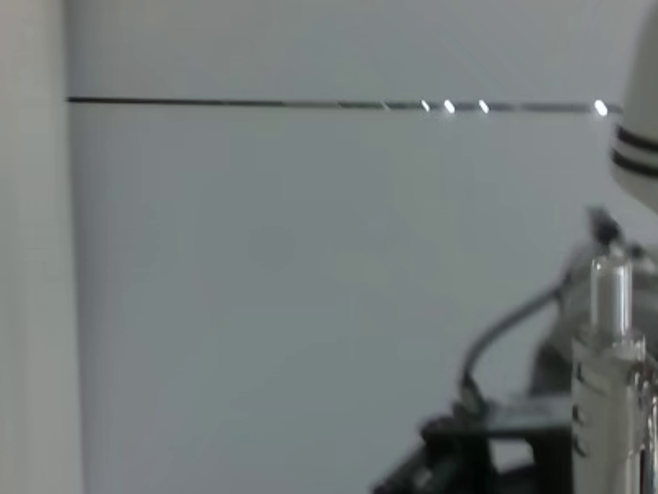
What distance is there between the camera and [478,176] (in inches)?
32.30

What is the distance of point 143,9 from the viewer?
769 millimetres

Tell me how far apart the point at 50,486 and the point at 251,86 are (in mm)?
339

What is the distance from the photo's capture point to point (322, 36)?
78.5 centimetres

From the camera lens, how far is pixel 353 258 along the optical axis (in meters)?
0.829

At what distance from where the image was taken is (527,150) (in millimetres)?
818

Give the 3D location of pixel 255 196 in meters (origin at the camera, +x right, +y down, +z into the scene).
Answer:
(-0.060, -0.042, 0.813)

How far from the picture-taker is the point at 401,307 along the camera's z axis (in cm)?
84.1

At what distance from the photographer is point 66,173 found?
0.761m

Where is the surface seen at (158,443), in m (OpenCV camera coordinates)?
(-0.147, 0.170, 0.856)

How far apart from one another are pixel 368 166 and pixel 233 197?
0.113 meters

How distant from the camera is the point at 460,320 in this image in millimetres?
848

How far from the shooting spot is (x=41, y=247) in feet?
2.206

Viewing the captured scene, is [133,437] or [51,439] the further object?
[133,437]

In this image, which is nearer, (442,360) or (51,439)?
(51,439)

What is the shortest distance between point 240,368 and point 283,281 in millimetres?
85

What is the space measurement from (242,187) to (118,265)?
12.0cm

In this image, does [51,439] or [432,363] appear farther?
[432,363]

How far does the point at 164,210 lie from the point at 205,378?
0.148 metres

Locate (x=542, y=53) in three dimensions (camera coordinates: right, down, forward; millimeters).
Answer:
(170, -154, 798)

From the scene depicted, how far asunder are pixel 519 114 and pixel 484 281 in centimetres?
14.2
